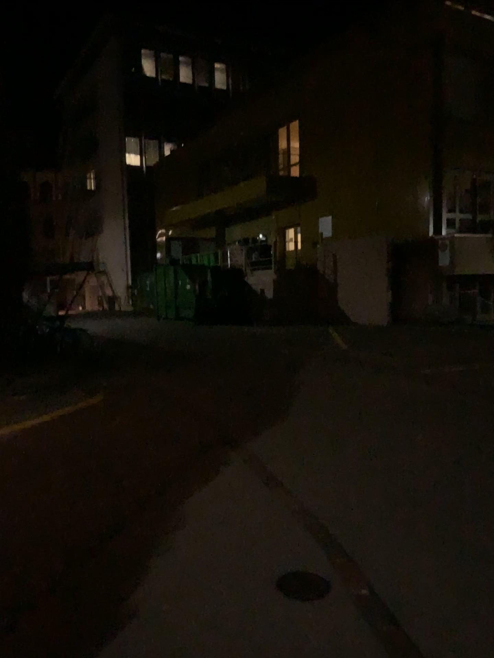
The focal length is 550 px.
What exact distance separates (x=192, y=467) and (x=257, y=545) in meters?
1.38

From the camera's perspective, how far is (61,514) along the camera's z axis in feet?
11.5

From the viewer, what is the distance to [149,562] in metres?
2.90

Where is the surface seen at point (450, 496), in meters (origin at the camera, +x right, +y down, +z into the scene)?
(1.42, 1.21, 3.82)

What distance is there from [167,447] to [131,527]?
1.63 m

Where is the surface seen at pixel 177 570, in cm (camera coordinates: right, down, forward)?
(-35, 128, 282)

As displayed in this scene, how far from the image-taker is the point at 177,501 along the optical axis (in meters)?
3.73

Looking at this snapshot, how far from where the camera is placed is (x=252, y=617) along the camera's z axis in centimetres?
246

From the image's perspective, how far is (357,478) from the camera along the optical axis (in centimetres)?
417

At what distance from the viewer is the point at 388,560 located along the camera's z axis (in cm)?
294

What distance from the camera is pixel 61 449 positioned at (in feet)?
16.1

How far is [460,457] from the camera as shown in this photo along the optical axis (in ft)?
15.1

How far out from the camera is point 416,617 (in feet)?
8.05

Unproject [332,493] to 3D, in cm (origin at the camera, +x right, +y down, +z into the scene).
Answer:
(61, 121, 388)
